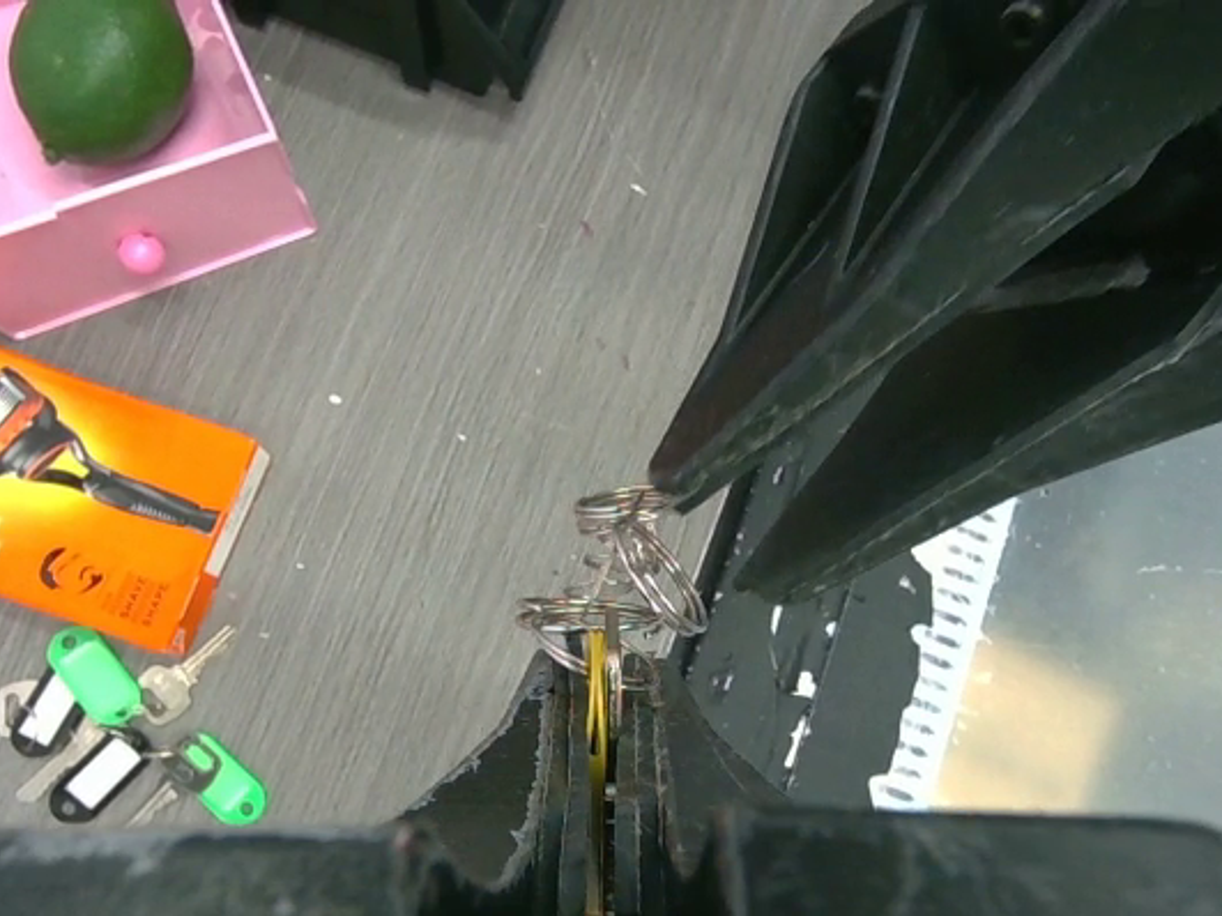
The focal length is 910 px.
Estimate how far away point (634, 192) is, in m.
0.457
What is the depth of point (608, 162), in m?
0.458
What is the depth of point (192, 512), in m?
0.385
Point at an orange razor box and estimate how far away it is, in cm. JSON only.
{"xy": [56, 493], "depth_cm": 38.1}
